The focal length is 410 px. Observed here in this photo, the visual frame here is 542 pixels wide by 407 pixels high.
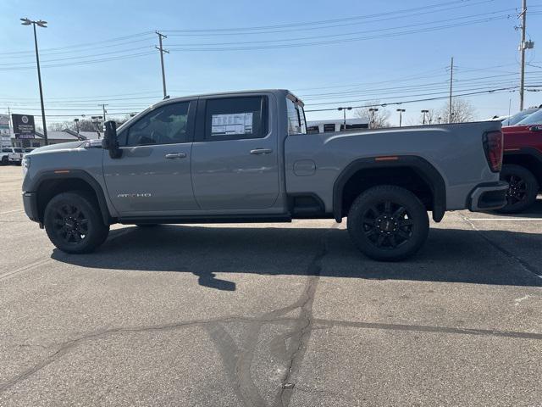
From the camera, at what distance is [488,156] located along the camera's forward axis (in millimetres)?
4605

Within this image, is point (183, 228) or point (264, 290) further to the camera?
point (183, 228)

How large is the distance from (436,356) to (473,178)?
98.0 inches

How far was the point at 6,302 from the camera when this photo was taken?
13.9 feet

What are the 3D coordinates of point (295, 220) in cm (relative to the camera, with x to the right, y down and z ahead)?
(47, 33, 800)

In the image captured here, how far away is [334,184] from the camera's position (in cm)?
499

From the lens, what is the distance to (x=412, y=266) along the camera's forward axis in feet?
15.9

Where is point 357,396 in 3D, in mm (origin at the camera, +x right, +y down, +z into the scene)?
(527, 1169, 2516)

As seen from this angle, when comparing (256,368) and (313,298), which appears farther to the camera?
(313,298)

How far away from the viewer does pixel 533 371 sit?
268 cm

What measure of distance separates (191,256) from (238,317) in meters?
2.21

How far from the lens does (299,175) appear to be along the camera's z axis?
5066 mm

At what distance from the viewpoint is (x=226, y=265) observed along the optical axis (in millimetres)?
5203

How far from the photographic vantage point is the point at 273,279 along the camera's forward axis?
463 centimetres

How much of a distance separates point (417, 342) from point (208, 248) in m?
3.61

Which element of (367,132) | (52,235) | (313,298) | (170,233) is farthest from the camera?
(170,233)

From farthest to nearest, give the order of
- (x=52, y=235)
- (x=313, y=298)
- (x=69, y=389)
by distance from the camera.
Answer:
(x=52, y=235) → (x=313, y=298) → (x=69, y=389)

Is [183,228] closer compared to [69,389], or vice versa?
[69,389]

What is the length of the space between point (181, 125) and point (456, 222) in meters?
5.03

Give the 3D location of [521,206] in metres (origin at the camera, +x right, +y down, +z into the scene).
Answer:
(4.65, 0.06, 7.70)

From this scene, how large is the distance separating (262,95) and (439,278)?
3050 mm

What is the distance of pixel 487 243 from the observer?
5.77 meters

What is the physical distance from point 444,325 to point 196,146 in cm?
350
